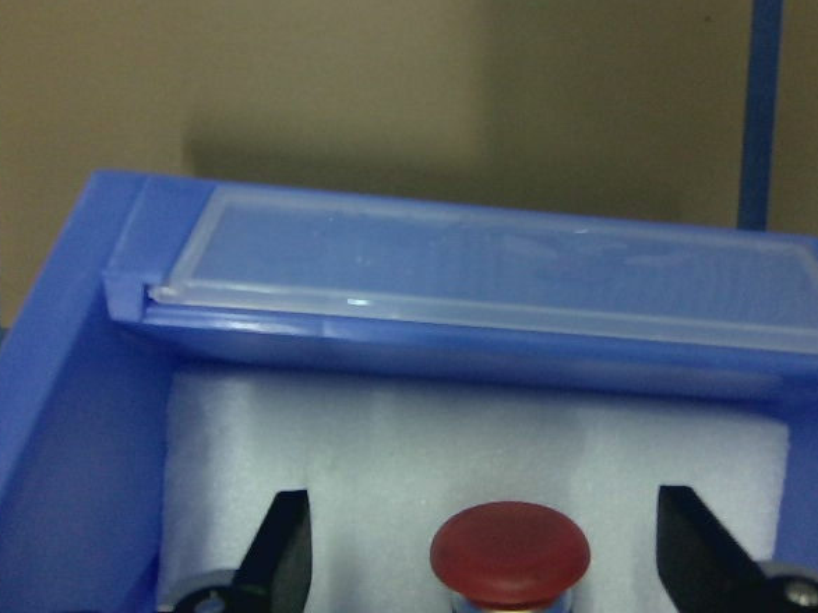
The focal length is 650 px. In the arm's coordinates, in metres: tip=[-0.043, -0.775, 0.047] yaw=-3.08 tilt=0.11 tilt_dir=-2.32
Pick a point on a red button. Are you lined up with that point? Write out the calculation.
Red button: pixel (511, 556)
Where the gripper would land: (478, 510)
Gap right in the picture ~ 0.006 m
Gap up in the picture ~ -0.005 m
Picture right, in the arm's axes = (cos(yaw), sin(yaw)) = (cos(-3.08), sin(-3.08)) = (-0.998, -0.062)
Picture up, in the arm's axes = (-sin(yaw), cos(yaw)) = (0.062, -0.998)
Move = gap right * picture right + gap up * picture up = 0.006 * (-0.998, -0.062) + (-0.005) * (0.062, -0.998) = (-0.006, 0.005) m
Goal = tip + move = (-0.043, -0.775) + (-0.006, 0.005) = (-0.049, -0.770) m
Distance to move = sqrt((-0.006)**2 + 0.005**2) = 0.008 m
Lined up (within 0.02 m)? 0.008 < 0.02, so yes
